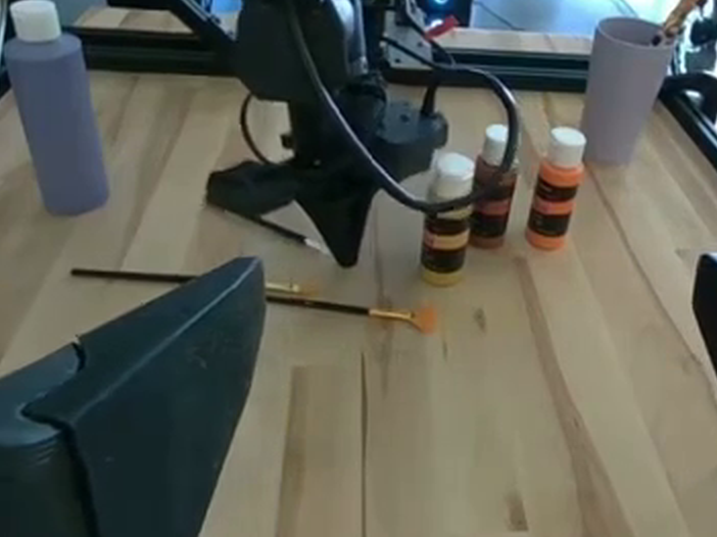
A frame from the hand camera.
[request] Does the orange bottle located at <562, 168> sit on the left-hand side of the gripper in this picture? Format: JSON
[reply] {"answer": false}
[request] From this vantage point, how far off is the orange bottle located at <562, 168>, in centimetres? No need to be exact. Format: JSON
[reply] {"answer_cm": 50}
